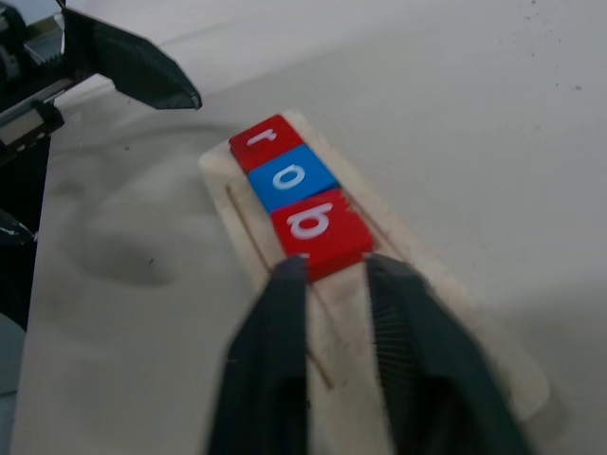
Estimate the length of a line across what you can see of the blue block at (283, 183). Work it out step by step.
True size ≈ 3.0 cm
Endpoints: (258, 196), (322, 164)
Size in pixels = √((322 − 258)² + (196 − 164)²) = 72 px
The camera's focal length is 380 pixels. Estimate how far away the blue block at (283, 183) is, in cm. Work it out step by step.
Distance = focal length × true size ÷ size in pixels = 380 × 3.0 ÷ 72 = 15.8 cm
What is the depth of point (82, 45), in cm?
15.4
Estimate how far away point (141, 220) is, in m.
0.179
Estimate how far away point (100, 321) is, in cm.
14.8
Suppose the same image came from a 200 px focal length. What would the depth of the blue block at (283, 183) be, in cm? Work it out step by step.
Distance = focal length × true size ÷ size in pixels = 200 × 3.0 ÷ 72 = 8.3 cm
